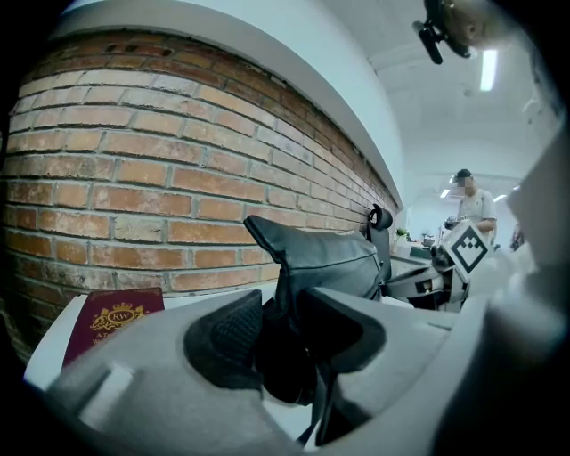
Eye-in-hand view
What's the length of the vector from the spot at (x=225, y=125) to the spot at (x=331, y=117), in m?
0.458
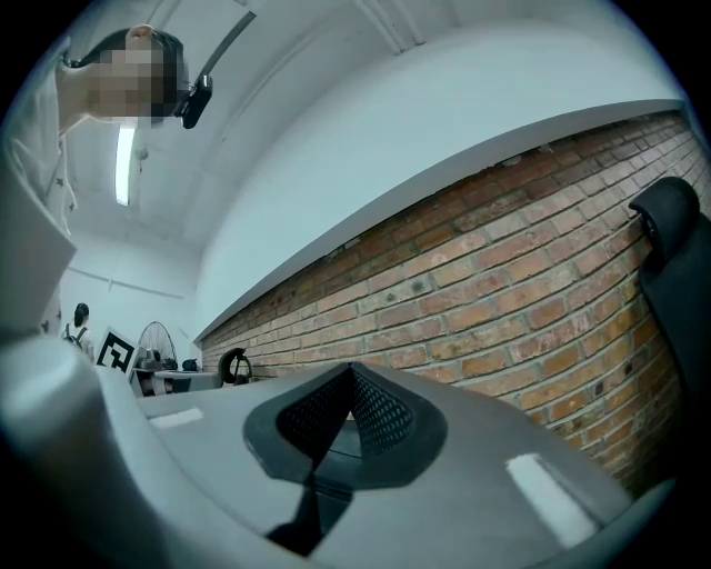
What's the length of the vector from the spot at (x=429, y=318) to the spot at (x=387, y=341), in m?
0.137
